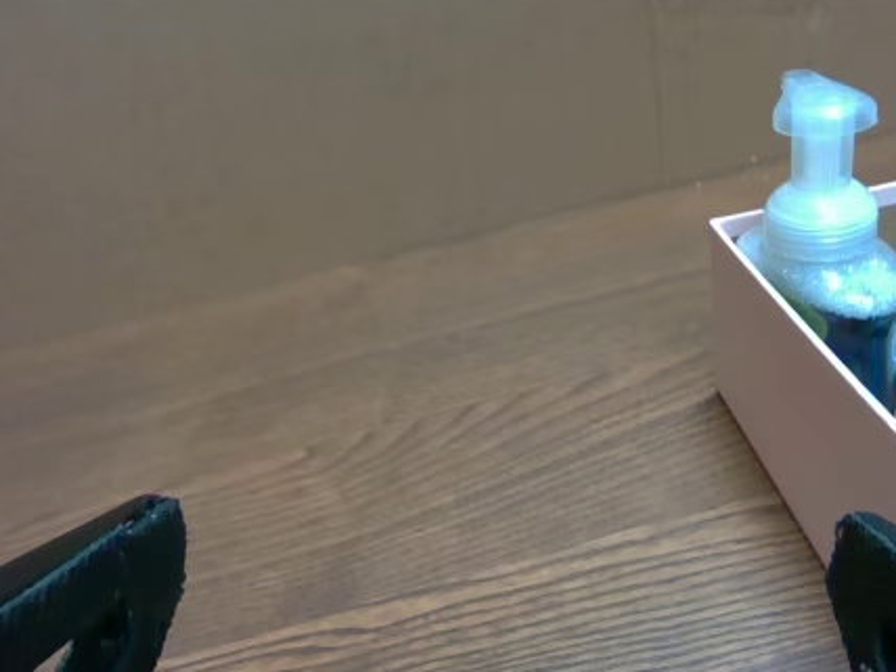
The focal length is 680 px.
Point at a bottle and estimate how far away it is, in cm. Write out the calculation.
Position in the image: (834, 271)
Opposite edges: (751, 260), (876, 234)
Apparent size = √((876 − 751)² + (260 − 234)²) = 128 px
Physical size ≈ 5.0 cm
Depth = focal length × physical size ÷ apparent size = 680 × 5.0 ÷ 128 = 26.6 cm
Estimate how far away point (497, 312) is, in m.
0.49
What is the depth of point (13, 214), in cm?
54.5
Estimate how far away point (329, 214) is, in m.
0.59
